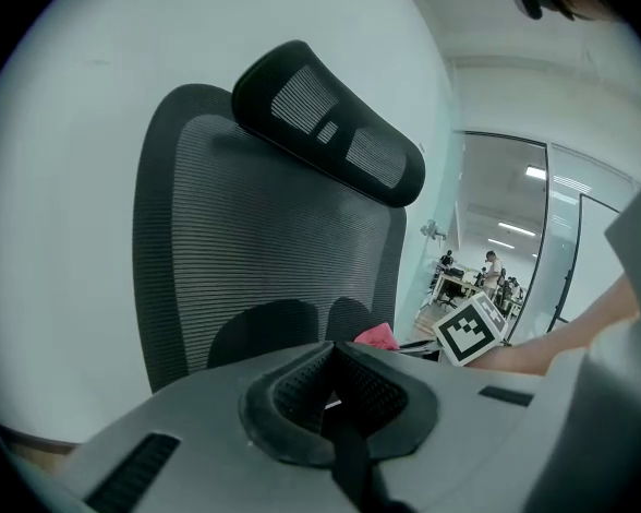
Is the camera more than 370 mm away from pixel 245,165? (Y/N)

N

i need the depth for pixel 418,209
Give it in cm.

That's 75.8 cm.

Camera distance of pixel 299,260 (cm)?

Estimated at 22.7 cm.

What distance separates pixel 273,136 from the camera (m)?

I'd say 0.183 m.

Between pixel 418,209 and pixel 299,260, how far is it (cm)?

roughly 79.6 cm

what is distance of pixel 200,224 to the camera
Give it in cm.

Approximately 16.2 cm.

